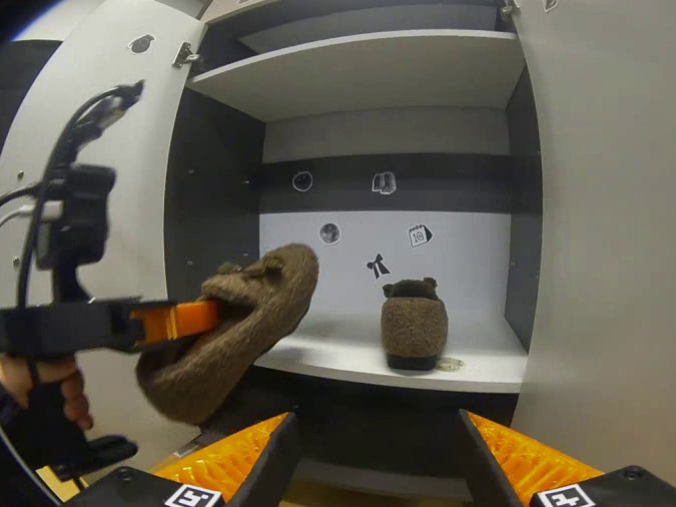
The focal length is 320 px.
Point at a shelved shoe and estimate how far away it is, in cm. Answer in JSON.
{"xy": [414, 325], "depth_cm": 32.6}
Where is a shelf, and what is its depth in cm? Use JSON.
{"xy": [336, 360], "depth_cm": 36.2}
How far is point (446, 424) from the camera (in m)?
0.490
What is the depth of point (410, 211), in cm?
55.7
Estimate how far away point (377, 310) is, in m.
0.597
